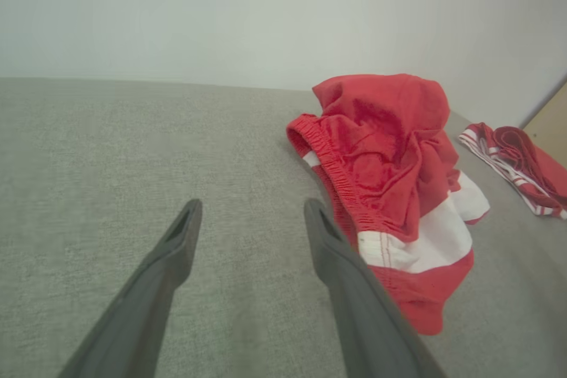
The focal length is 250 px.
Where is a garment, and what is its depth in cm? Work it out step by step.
Location: (387, 178)
Endpoints: (344, 75), (460, 283)
Size in the image = sqrt((460 - 344)**2 + (283 - 75)**2) = 238 px
Real size ~ 19.8 cm
Depth = focal length * real size / size in the image = 250 * 19.8 / 238 = 20.8 cm
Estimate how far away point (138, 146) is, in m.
0.225
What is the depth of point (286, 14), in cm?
48.4
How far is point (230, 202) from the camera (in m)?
0.204
